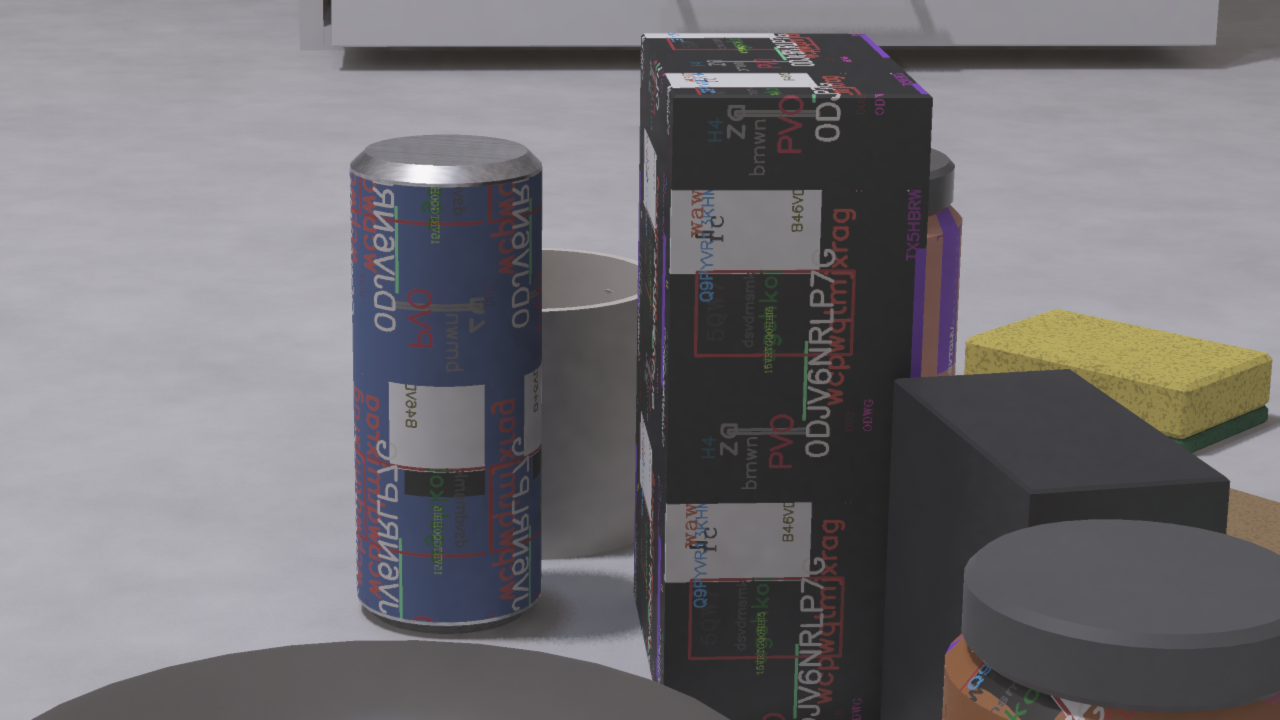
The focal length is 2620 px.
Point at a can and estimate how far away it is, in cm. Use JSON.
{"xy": [447, 380], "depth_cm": 71.4}
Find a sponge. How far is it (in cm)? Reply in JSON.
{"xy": [1139, 371], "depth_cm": 91.5}
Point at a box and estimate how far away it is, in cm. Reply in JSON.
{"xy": [773, 362], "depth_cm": 65.0}
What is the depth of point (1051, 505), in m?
0.563
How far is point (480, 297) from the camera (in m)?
0.710
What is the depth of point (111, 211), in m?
1.259
